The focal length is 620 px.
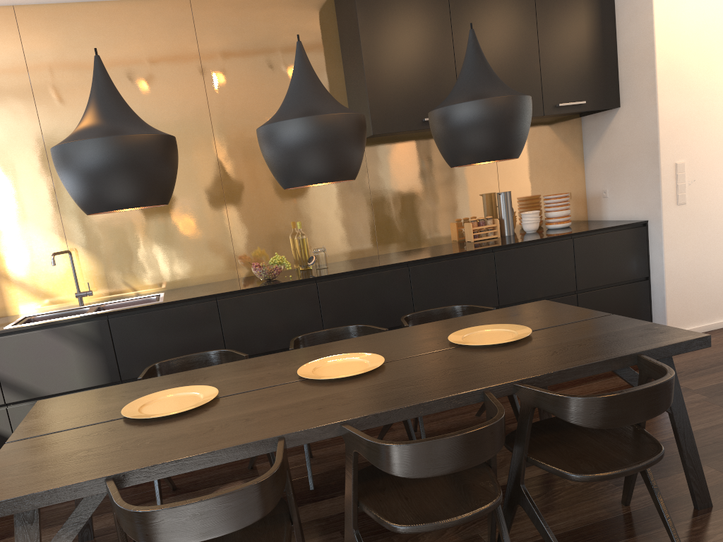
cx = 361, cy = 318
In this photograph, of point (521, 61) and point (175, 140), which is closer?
point (175, 140)

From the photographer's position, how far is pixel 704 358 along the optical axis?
412 cm

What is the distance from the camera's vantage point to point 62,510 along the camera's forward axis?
10.4 ft

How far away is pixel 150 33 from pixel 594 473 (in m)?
3.83

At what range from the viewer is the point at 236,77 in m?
4.31

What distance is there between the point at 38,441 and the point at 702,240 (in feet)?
14.7

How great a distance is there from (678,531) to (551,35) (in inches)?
138

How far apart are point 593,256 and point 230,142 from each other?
2.71 m

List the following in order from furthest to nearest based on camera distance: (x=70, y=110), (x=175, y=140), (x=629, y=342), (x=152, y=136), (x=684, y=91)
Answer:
(x=684, y=91) > (x=70, y=110) > (x=629, y=342) > (x=175, y=140) > (x=152, y=136)

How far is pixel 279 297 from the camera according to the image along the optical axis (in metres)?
3.91

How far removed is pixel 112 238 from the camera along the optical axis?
13.9ft

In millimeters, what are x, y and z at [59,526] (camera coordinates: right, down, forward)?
(-1446, 1001, 2990)

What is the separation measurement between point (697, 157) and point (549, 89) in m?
1.17

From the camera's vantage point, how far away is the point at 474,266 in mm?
4256

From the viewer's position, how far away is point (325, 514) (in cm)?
275

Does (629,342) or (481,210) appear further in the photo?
(481,210)

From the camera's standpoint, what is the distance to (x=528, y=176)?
5.05m

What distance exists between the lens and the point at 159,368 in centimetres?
313

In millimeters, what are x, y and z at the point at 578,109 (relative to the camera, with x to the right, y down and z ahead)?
(1585, -1520, 4557)

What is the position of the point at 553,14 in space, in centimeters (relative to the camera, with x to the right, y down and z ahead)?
(135, -214, 439)

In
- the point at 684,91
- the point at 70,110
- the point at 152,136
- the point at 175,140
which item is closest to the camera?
the point at 152,136

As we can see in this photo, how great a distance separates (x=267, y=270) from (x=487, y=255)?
1495 mm
